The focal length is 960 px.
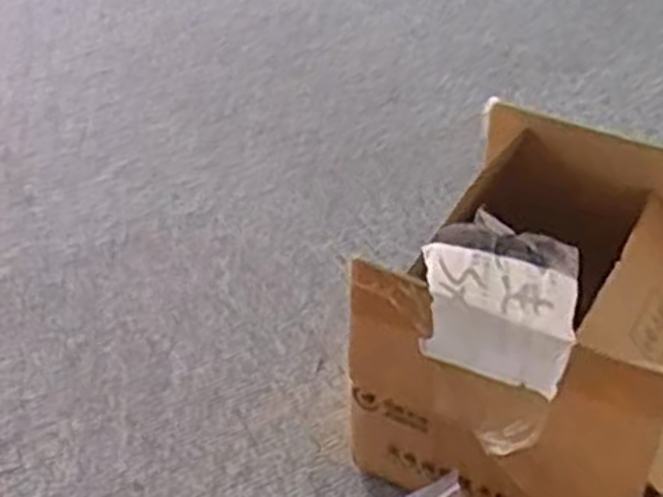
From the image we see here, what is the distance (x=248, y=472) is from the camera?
0.611 metres

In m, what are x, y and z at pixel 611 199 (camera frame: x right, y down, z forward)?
(0.172, -0.030, 0.589)

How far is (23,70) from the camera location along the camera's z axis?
1.018 meters

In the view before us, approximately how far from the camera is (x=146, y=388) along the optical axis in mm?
668

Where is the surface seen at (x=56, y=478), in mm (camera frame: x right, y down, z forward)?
(-177, 148, 609)

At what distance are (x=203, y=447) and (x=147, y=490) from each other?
47 millimetres

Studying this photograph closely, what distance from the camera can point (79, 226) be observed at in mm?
805

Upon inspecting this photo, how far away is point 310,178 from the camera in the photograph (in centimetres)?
85.5

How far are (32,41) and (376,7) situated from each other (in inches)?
15.25

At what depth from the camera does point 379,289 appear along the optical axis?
0.496 meters

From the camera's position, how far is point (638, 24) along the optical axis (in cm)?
106.8

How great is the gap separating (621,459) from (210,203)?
460 mm

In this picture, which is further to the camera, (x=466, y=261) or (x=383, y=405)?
(x=383, y=405)

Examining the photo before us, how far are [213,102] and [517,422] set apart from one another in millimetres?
557

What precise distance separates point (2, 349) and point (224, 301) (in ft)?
0.548

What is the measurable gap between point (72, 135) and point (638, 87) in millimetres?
560

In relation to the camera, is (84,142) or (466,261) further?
(84,142)

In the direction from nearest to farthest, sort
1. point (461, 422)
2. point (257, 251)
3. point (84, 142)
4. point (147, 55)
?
point (461, 422) → point (257, 251) → point (84, 142) → point (147, 55)

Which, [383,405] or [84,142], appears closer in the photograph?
[383,405]

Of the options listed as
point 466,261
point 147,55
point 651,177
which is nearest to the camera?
point 466,261

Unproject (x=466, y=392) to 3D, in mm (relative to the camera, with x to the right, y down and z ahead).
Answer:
(72, 77, 509)

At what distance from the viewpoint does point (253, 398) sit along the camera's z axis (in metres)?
0.660

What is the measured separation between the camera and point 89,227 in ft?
2.640
